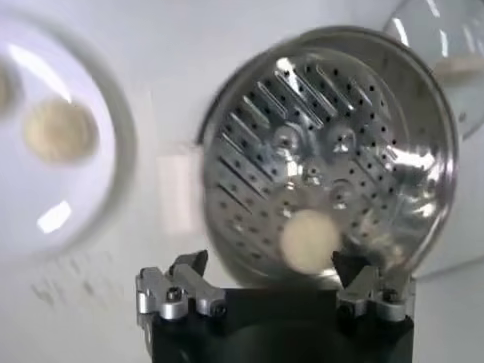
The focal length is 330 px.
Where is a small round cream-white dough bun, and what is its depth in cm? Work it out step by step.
Pixel: (59, 128)
Edge pixels: (61, 98), (61, 163)
Apparent size = 163 − 98 = 65 px
Real size ≈ 8.7 cm
Distance = focal length × real size ÷ apparent size = 330 × 8.7 ÷ 65 = 44.2 cm
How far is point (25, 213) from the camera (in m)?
0.439
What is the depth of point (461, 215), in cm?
68.8
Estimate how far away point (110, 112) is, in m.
0.456
